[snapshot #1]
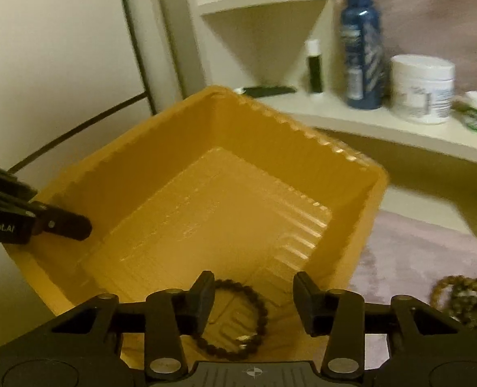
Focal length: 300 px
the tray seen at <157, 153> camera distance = 28.5 cm
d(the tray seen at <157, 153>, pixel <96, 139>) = 27.2 cm
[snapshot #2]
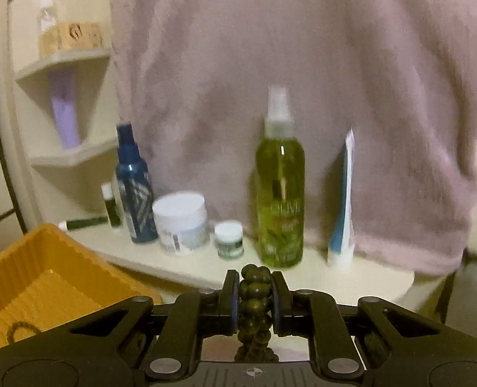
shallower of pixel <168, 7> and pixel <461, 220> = pixel <461, 220>
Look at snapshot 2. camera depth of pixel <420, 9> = 20.5 cm
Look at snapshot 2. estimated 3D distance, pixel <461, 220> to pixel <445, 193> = 3.9 cm
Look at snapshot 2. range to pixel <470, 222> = 25.9 cm
